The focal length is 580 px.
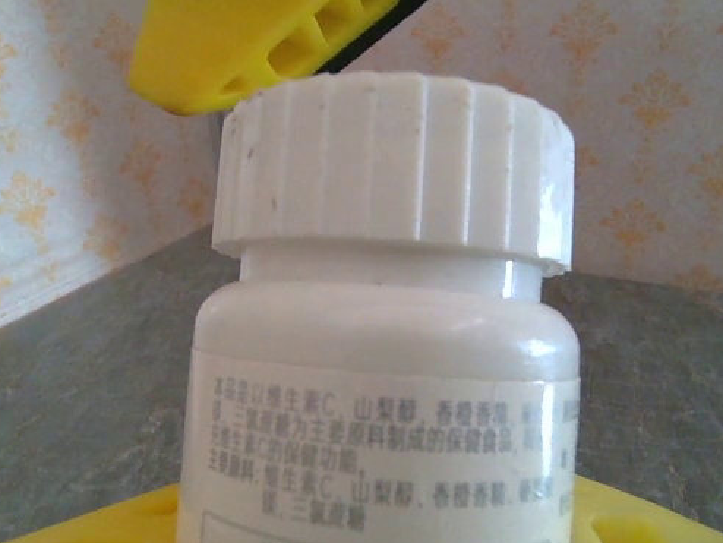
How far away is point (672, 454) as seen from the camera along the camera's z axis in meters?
0.34

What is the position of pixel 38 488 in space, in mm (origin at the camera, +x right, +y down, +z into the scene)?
(-188, 126, 329)

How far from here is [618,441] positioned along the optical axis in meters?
0.35

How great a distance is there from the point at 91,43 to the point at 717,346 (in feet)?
2.02

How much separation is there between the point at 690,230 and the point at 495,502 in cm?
60.8

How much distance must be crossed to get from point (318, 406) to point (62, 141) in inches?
22.94

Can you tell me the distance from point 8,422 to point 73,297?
0.625ft

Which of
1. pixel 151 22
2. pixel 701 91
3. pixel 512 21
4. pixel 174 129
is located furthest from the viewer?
pixel 174 129

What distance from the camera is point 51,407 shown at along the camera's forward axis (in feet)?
1.31

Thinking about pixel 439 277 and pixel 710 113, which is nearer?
pixel 439 277

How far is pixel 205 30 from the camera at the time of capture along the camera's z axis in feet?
0.37

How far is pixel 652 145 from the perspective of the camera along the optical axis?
1.818 ft

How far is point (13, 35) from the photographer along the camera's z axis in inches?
19.13

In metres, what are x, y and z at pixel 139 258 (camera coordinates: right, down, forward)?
(-0.249, -0.015, 0.644)

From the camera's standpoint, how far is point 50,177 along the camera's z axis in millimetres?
536

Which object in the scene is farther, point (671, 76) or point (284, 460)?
point (671, 76)

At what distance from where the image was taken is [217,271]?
23.69 inches

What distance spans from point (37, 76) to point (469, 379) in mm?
578

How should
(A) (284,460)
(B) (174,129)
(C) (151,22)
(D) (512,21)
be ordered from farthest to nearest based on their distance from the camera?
(B) (174,129)
(D) (512,21)
(C) (151,22)
(A) (284,460)

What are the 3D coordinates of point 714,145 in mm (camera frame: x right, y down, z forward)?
(327, -116, 533)

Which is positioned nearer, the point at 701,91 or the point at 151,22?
the point at 151,22

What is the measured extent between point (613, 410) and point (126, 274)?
1.570 feet

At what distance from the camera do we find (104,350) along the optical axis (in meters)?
0.47
